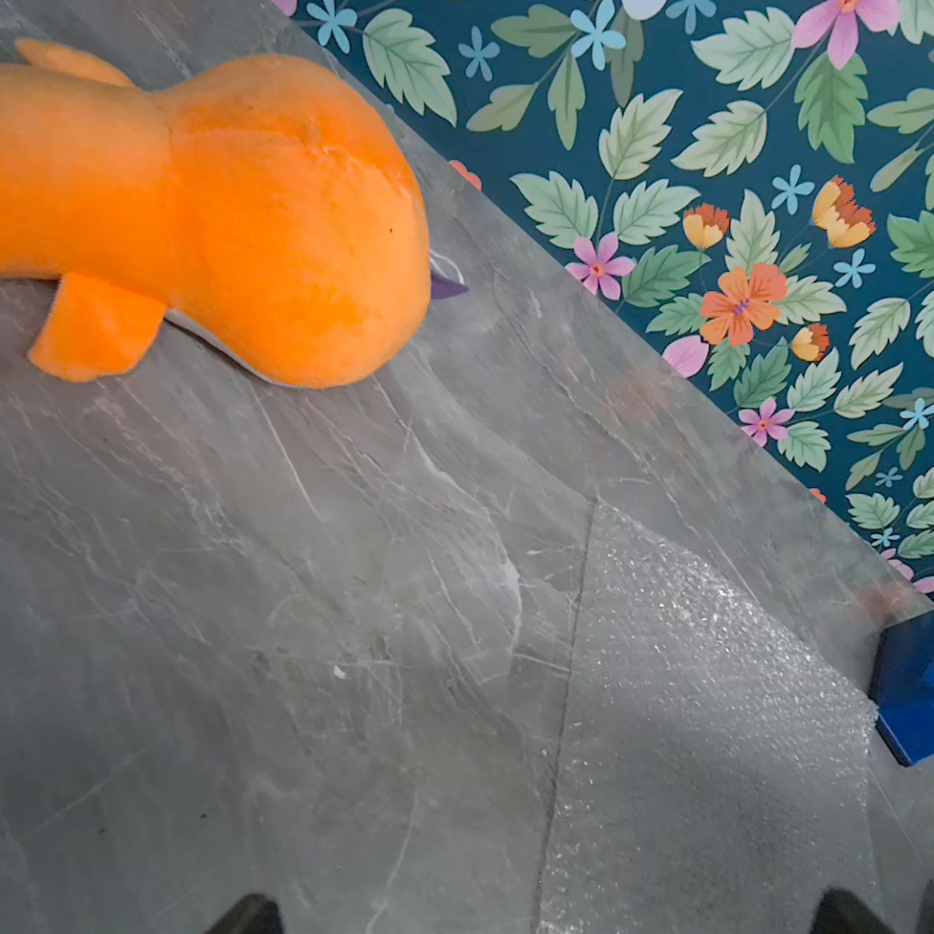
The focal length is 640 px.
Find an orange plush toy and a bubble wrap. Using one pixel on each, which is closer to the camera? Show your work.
Orange plush toy: at (218, 203), depth: about 22.3 cm
Bubble wrap: at (709, 801), depth: about 37.4 cm
Depths: 22.3 < 37.4
Closer to the camera: orange plush toy
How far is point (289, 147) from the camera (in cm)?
22.8
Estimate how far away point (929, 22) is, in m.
0.440
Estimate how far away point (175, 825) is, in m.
0.201
